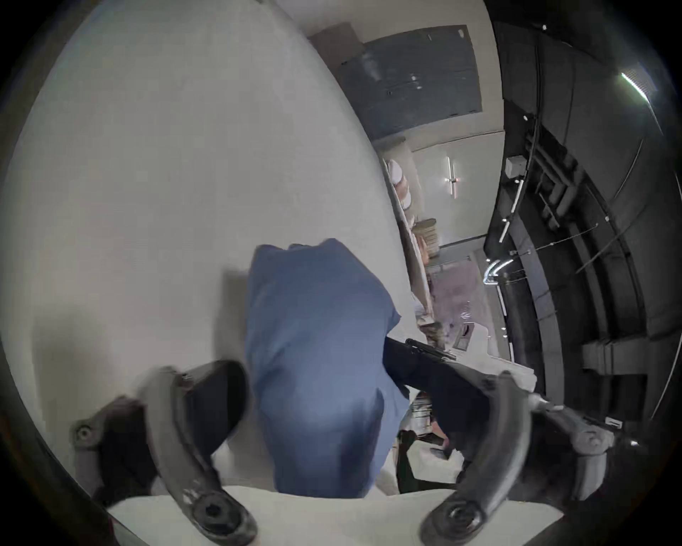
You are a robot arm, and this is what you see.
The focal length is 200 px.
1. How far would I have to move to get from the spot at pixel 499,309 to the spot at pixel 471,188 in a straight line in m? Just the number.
3.99
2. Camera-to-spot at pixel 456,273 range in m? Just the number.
6.56
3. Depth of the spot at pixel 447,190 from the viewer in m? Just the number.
3.56
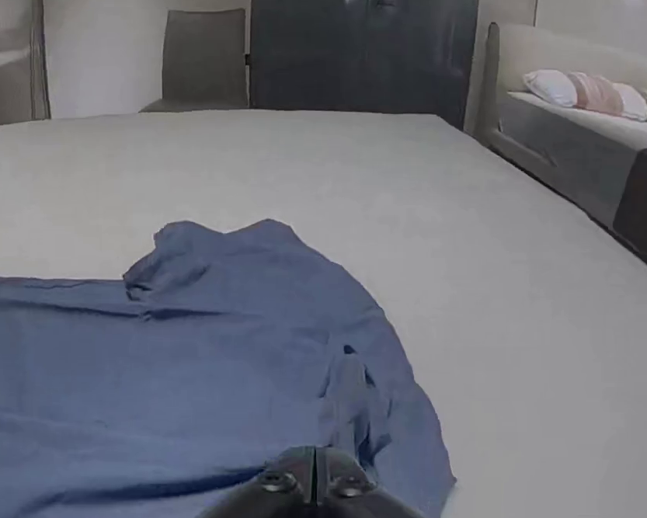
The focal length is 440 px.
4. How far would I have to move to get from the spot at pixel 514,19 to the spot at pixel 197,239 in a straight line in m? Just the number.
2.99
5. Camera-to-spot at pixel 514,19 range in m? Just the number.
2.53
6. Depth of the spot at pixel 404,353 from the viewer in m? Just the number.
0.32
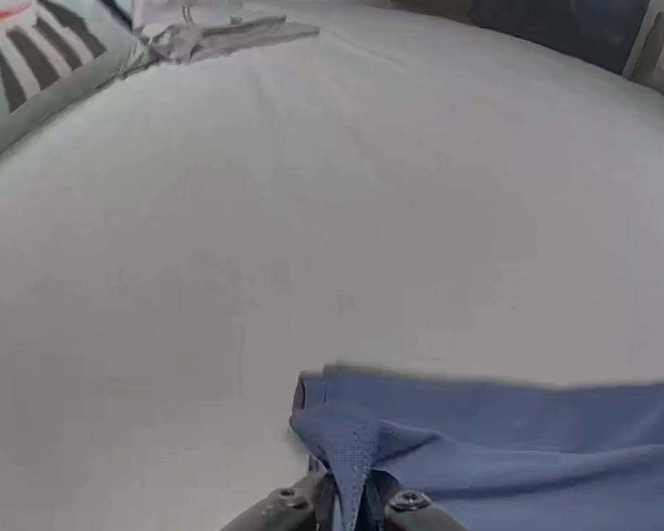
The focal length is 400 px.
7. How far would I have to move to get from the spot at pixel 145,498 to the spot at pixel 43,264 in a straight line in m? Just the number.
0.19
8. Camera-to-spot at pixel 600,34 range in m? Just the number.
2.17
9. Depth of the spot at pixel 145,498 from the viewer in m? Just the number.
0.15
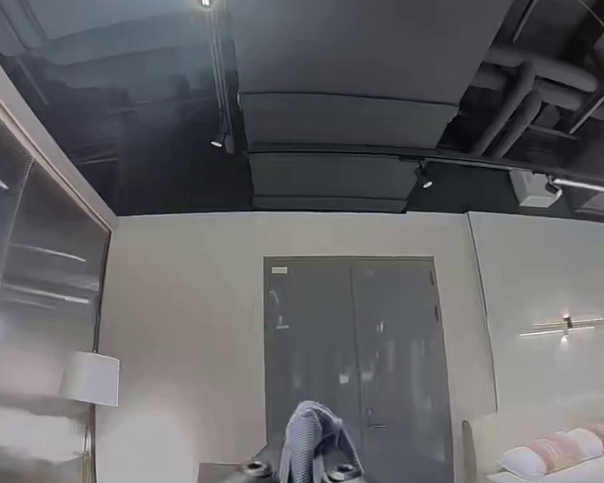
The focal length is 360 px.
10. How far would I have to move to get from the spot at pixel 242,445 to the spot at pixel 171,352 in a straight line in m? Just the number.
0.89
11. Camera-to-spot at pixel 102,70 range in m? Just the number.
2.51
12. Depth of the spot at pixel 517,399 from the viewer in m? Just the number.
2.52
